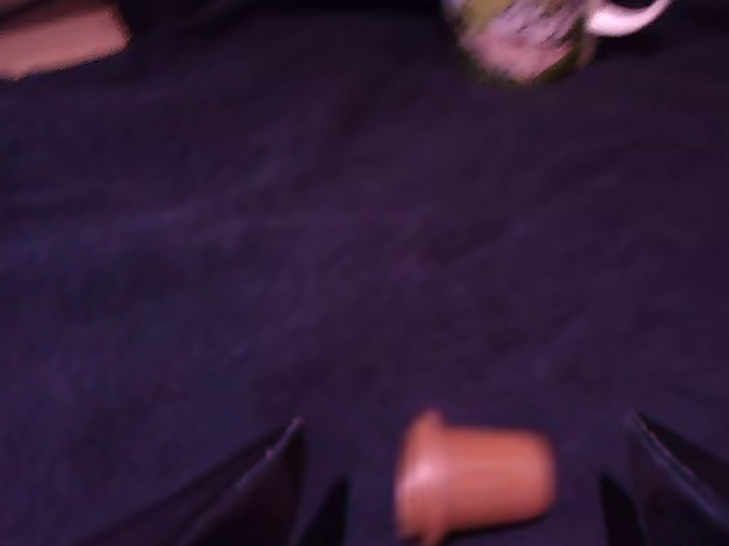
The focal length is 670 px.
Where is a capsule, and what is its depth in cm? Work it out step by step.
Pixel: (475, 481)
Opposite edges: (396, 474), (550, 507)
Apparent size = √((550 - 396)² + (507 - 474)²) = 157 px
True size ≈ 3.8 cm
Distance = focal length × true size / apparent size = 670 × 3.8 / 157 = 16.2 cm
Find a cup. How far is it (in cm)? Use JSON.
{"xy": [527, 3], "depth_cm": 28.6}
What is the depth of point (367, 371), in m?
0.199
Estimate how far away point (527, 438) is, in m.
0.167
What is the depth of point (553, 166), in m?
0.265
